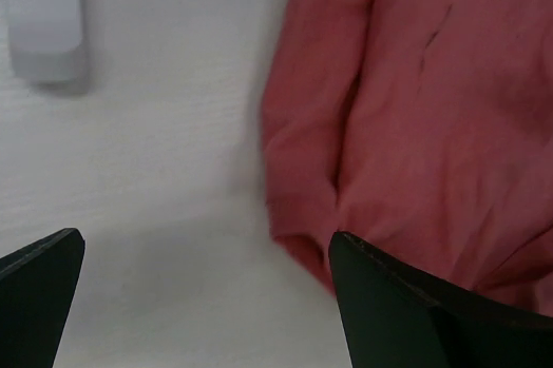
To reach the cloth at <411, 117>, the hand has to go right.
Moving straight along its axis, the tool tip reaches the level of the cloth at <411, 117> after four inches.
